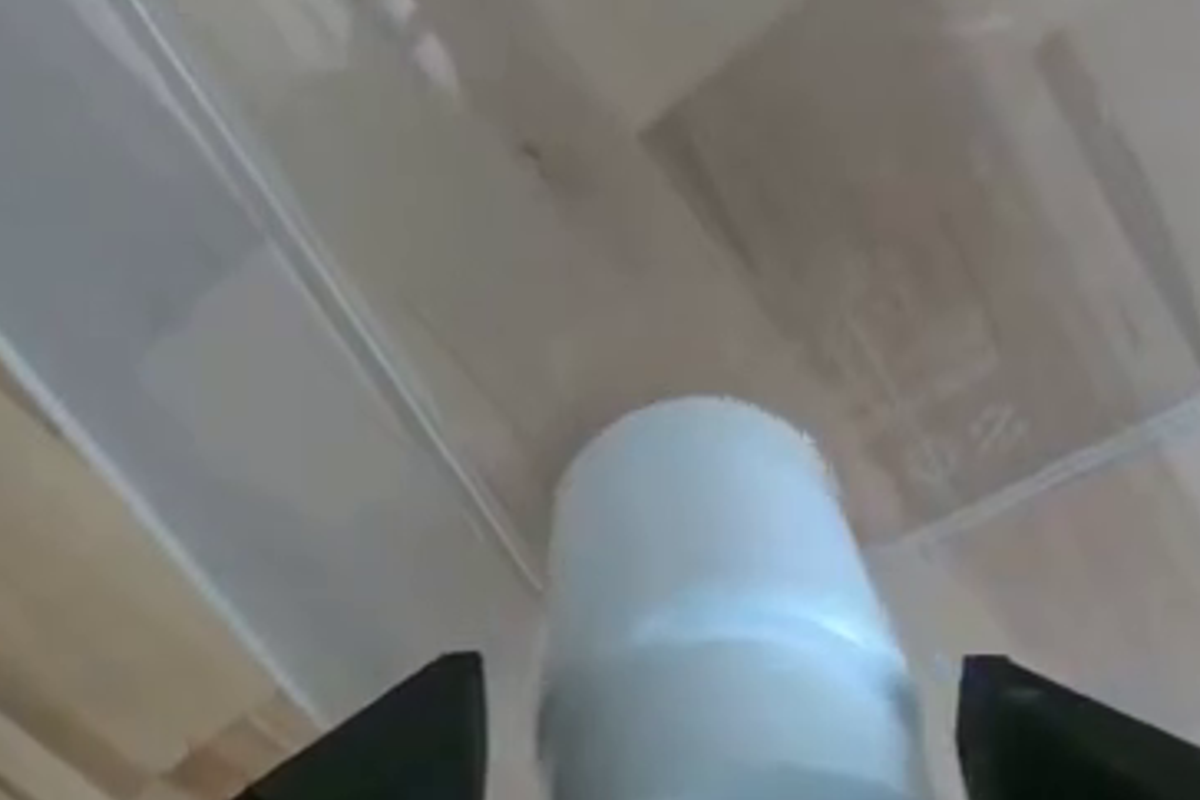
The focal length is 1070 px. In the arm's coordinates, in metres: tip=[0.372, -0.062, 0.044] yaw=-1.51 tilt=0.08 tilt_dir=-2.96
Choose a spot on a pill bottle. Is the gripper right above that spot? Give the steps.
Pill bottle: pixel (738, 725)
Going straight down, the gripper lands at: (742, 688)
Gap right in the image ≈ -0.002 m
Gap up in the image ≈ 0.009 m (measured in the arm's xy plane; from this camera angle, the point appears below the landing spot)
Image right, in the arm's axes = (cos(yaw), sin(yaw)) = (cos(-1.51), sin(-1.51)) = (0.061, -0.998)
Image up, in the arm's axes = (-sin(yaw), cos(yaw)) = (0.998, 0.061)
Move = gap right × image right + gap up × image up = -0.002 × (0.061, -0.998) + 0.009 × (0.998, 0.061) = (0.009, 0.003) m
Target = tip + move = (0.372, -0.062) + (0.009, 0.003) = (0.381, -0.059) m
Length of the move = √(0.009² + 0.003²) = 0.009 m
Lined up (within 0.02 m)? 0.009 < 0.02, so yes
